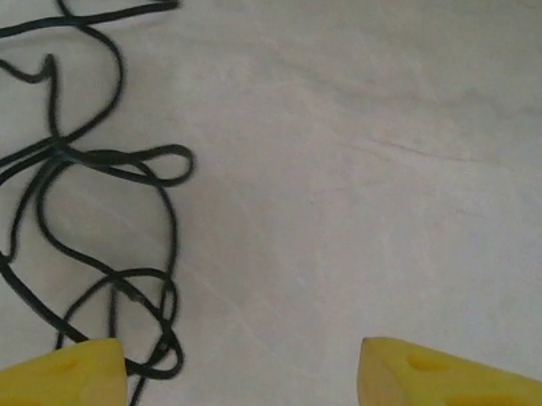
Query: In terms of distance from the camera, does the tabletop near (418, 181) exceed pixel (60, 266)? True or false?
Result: true
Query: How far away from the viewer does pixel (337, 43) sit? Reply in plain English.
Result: It's roughly 13.0 centimetres from the lens.
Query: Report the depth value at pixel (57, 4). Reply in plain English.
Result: I'd say 10.9 centimetres.
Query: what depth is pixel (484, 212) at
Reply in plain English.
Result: Somewhere near 15.2 centimetres.
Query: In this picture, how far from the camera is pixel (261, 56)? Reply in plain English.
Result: 12.5 centimetres, roughly.
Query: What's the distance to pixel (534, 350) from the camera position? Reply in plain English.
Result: Around 16.7 centimetres.
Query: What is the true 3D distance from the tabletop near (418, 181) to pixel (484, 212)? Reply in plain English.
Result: They're about 2.3 centimetres apart.
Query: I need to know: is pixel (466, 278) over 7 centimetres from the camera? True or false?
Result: true
